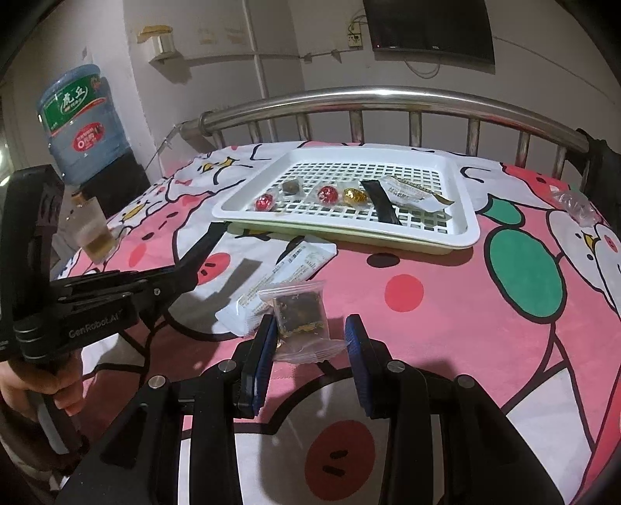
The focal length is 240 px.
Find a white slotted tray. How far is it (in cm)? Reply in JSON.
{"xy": [387, 162], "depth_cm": 37.7}
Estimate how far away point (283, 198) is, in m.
0.327
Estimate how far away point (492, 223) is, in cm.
23.8
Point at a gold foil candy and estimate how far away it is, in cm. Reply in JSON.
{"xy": [354, 197], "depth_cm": 27.3}
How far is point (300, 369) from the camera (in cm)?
16.0
